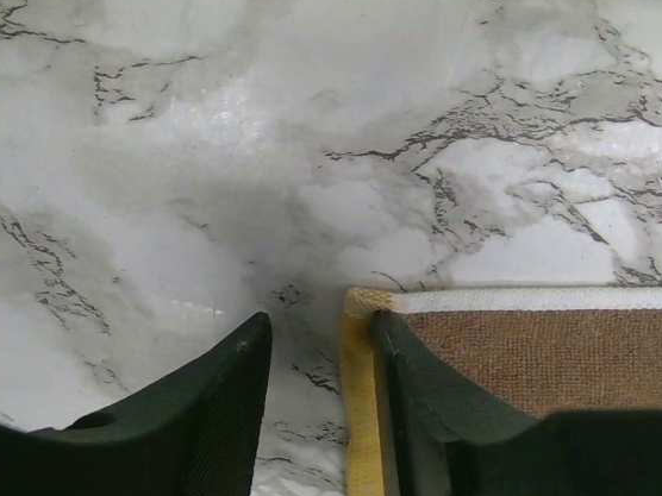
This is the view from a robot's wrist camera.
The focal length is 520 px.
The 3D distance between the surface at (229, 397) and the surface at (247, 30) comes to 0.091 metres.
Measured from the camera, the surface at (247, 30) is 0.131 metres away.
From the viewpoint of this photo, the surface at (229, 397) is 0.091 metres away.
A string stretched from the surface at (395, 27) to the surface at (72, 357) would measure 0.131 metres.
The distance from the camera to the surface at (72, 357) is 0.154 metres.
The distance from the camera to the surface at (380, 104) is 0.136 metres.
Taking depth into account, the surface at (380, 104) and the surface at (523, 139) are 0.040 metres apart.
